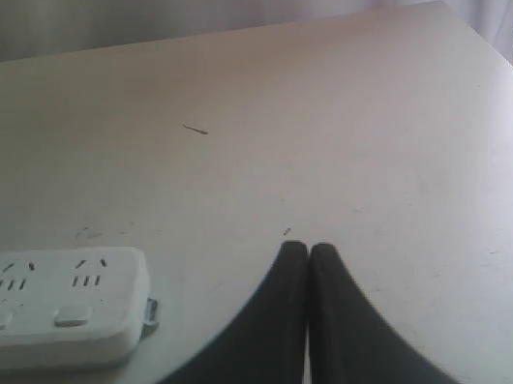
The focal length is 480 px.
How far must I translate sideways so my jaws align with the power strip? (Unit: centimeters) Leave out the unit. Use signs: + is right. -13.5
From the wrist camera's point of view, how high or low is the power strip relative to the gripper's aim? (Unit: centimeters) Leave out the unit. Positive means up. -11.2
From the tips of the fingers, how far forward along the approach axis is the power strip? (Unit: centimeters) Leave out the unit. 13.2
